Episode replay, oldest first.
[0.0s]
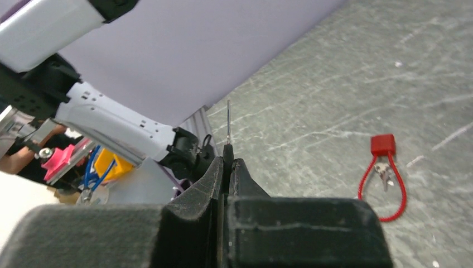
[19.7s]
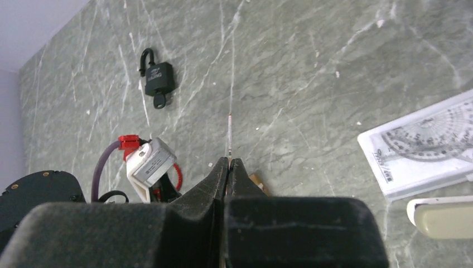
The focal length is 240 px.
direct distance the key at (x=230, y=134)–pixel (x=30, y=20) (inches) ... 25
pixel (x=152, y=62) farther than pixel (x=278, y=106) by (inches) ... 4
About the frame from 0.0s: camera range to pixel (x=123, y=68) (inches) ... 27
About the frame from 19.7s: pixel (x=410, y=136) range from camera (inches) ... 10
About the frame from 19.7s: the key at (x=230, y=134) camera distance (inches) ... 15
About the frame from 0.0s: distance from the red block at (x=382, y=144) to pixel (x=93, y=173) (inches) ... 36
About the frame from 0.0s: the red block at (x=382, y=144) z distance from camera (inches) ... 15
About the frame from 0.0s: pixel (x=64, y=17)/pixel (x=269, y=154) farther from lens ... pixel (x=269, y=154)
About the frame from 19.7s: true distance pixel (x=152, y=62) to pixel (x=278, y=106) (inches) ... 10
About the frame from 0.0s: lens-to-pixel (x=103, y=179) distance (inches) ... 32
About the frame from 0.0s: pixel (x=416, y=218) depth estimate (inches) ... 13
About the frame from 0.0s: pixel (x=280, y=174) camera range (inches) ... 19
